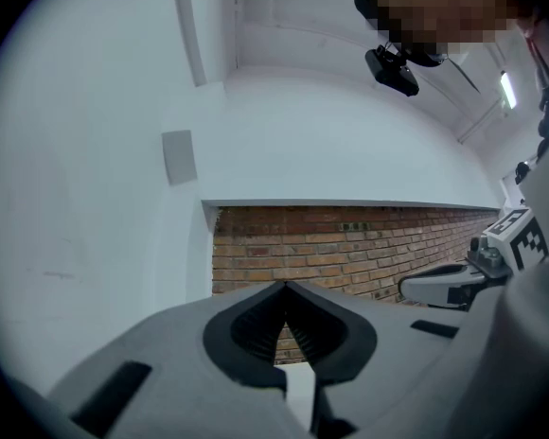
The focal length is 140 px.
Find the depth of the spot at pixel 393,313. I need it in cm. Approximately 4.7 cm
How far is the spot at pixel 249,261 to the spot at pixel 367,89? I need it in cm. Approximately 217.1 cm
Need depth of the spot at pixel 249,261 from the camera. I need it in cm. Approximately 68.9 cm
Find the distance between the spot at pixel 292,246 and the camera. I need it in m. Approximately 0.719 m
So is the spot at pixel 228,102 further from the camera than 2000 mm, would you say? Nope
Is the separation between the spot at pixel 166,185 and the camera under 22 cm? Nope
